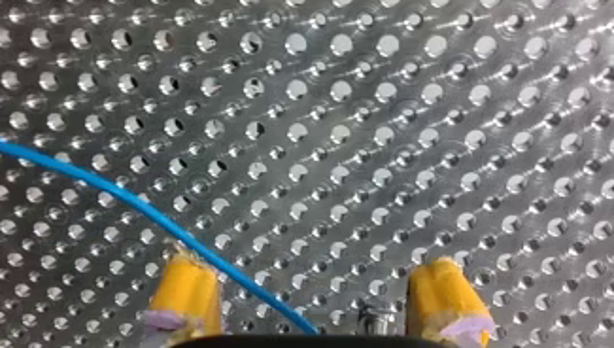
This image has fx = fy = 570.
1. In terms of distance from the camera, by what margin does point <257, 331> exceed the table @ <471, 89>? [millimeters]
The extra depth of point <257, 331> over the table @ <471, 89> is 62 mm.
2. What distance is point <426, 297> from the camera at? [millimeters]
The photo places point <426, 297> at a depth of 114 mm.
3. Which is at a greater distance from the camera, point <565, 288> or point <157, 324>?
Looking at point <565, 288> and point <157, 324>, the one further back is point <565, 288>.
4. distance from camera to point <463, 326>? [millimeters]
In camera coordinates, point <463, 326> has a depth of 106 mm.
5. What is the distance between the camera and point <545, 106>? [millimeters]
Along the camera's viewing axis, point <545, 106> is 243 mm out.
